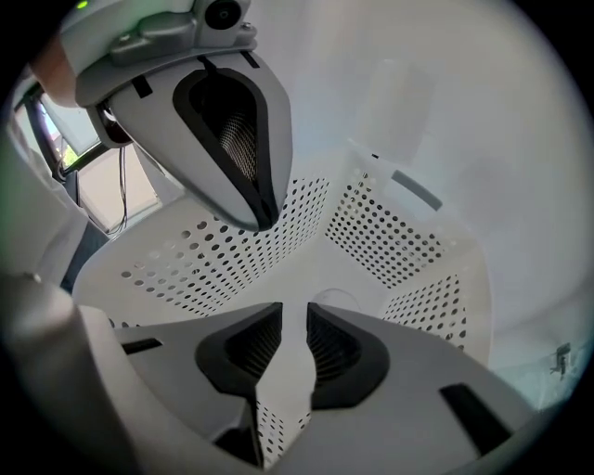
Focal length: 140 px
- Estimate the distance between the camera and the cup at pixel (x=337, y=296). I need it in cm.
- Somewhere near 25.4 centimeters.
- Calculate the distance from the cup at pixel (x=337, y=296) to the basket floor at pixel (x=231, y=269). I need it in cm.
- Close to 19.8 centimeters.
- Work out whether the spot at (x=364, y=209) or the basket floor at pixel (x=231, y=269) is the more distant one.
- I think the spot at (x=364, y=209).
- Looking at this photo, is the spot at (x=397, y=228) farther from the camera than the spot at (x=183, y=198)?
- Yes
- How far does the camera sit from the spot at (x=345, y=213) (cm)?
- Approximately 25.6 centimeters.
